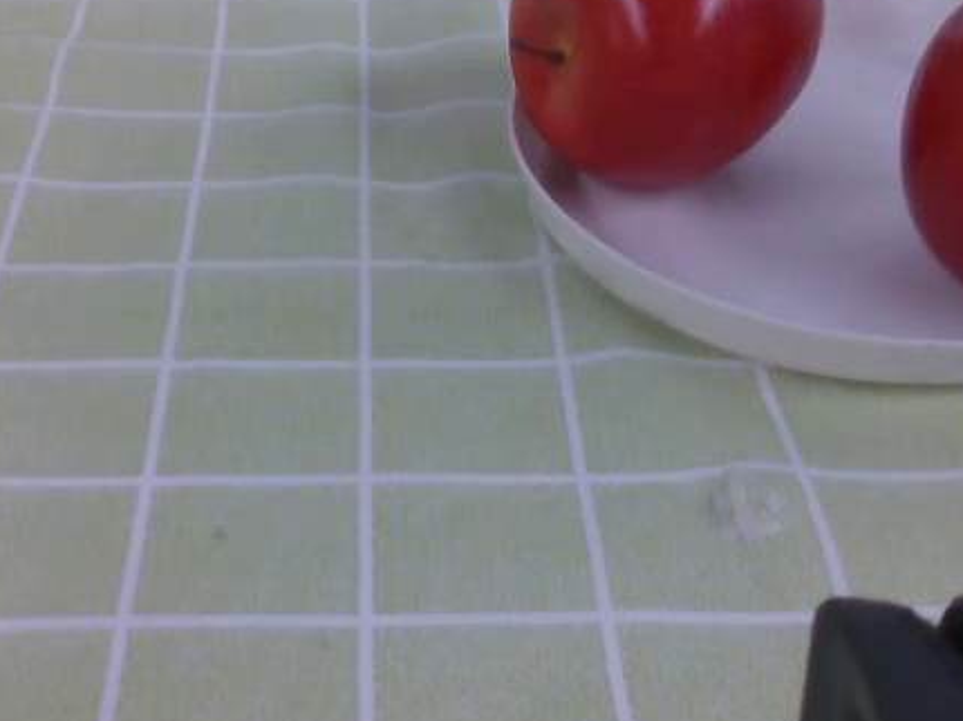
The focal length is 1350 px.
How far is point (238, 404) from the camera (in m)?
0.31
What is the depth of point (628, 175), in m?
0.36
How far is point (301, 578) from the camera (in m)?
0.28
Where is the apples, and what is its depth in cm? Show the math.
Location: (666, 19)
Endpoints: (509, 26), (823, 26)
Span in the image = 823 - 509 = 314 px
True span ≈ 7.9 cm
Depth = focal length * true span / span in the image = 1350 * 7.9 / 314 = 34.0 cm
